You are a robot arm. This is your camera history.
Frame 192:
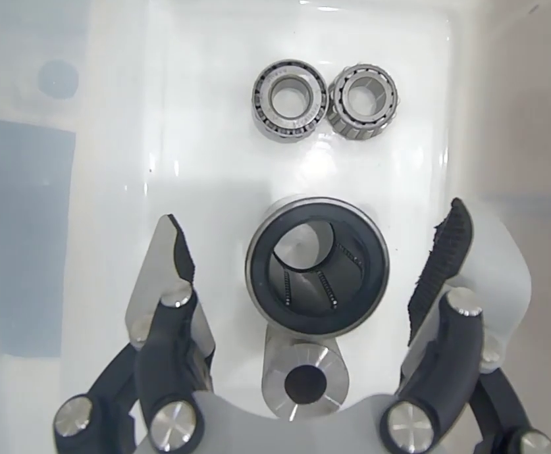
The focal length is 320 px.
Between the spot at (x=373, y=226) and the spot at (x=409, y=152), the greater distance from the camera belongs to the spot at (x=409, y=152).
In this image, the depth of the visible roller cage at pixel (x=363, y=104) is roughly 6 inches.
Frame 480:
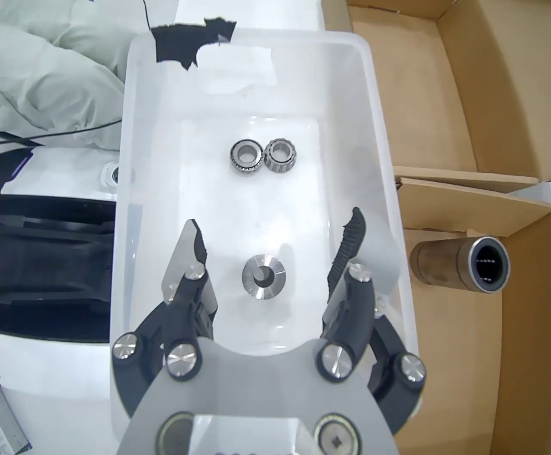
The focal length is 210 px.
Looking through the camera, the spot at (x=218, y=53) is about 7 inches away.
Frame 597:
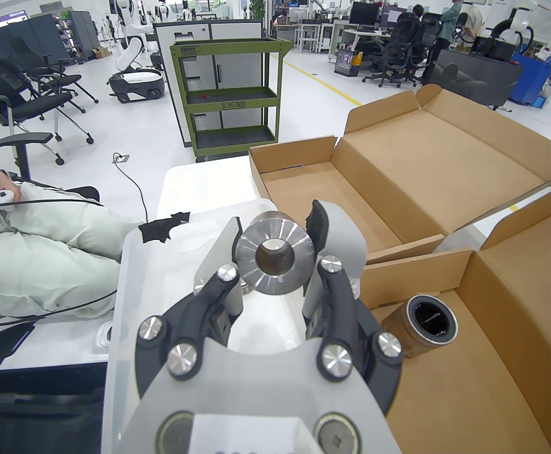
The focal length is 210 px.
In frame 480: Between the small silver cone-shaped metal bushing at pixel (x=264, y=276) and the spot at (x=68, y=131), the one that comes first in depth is the small silver cone-shaped metal bushing at pixel (x=264, y=276).
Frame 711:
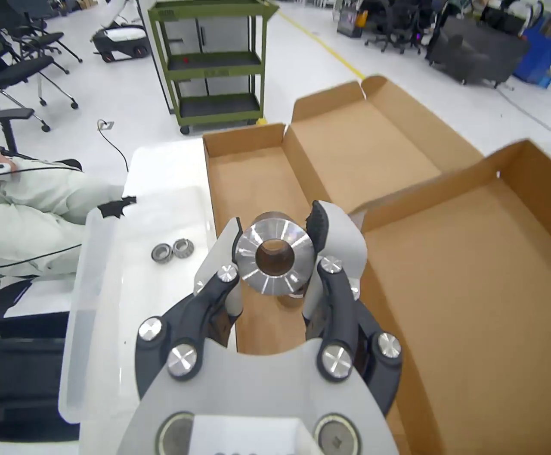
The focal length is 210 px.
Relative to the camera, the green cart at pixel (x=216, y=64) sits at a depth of 51 inches.
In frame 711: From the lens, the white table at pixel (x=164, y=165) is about 21 inches away.
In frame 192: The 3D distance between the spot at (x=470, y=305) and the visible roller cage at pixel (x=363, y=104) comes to 5 inches.
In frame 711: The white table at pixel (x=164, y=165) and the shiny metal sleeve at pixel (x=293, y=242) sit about 21 inches from each other.
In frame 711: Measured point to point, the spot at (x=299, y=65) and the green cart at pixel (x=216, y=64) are 60 inches apart.
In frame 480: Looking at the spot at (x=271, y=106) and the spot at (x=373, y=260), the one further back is the spot at (x=271, y=106).
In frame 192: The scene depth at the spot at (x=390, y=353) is 7 inches.
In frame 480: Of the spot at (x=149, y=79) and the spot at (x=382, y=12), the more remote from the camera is the spot at (x=382, y=12).
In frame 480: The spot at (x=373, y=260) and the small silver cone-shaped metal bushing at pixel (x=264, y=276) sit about 4 inches from each other.
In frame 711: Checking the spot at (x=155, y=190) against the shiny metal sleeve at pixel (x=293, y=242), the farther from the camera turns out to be the spot at (x=155, y=190).
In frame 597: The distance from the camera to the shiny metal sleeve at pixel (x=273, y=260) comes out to 4 inches.
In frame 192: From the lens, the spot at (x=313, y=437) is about 2 inches away.
